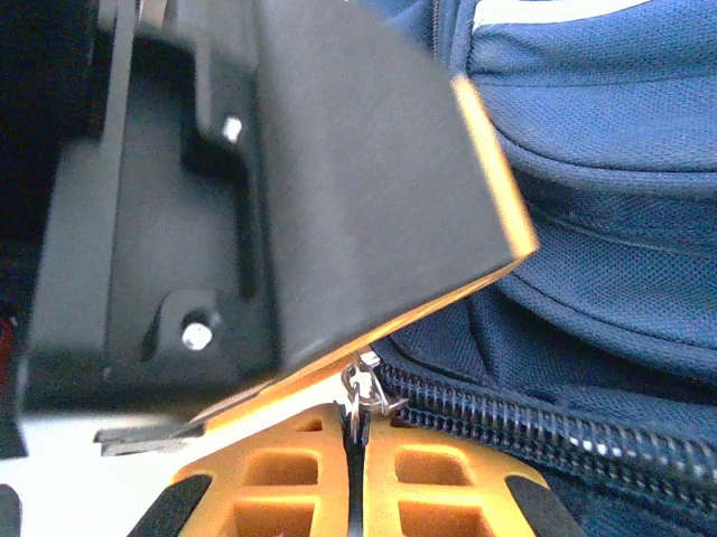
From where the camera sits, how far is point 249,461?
2.63 inches

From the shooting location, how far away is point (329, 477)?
0.207ft

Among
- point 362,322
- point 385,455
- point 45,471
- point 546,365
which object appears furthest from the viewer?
point 45,471

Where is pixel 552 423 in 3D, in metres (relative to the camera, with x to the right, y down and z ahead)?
(0.031, 0.025, 0.070)

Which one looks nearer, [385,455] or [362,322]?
[362,322]

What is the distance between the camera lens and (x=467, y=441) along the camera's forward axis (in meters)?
0.073

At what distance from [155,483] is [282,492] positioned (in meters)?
0.155

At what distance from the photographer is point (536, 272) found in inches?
3.94

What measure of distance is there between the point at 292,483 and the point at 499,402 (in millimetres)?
37

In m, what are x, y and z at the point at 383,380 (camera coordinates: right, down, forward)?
(0.005, 0.022, 0.085)

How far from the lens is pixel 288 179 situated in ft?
0.172

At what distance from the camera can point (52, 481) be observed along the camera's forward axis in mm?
211

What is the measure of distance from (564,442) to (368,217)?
4.9 cm

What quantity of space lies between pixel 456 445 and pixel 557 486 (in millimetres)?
19

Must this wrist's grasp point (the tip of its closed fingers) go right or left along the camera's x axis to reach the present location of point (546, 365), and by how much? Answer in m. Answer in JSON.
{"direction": "right", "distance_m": 0.042}

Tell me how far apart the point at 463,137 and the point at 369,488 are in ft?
0.162

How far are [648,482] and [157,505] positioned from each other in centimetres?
6.8

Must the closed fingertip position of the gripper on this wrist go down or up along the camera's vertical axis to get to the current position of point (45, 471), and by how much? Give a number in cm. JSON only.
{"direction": "down", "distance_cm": 6.8}

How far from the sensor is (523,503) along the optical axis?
5.6 cm

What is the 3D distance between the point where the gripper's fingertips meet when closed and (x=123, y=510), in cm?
15.1

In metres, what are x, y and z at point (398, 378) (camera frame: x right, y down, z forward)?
(0.008, 0.021, 0.084)

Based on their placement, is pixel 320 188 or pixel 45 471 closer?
pixel 320 188

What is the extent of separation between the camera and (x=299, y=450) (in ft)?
0.233

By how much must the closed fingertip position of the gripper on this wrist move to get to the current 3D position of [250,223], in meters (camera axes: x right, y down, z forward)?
(-0.014, -0.039, -0.039)

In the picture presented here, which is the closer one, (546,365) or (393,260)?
(393,260)

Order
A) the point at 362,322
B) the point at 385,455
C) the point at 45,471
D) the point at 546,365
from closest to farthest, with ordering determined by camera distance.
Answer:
1. the point at 362,322
2. the point at 385,455
3. the point at 546,365
4. the point at 45,471

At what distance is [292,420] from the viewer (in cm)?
8.1
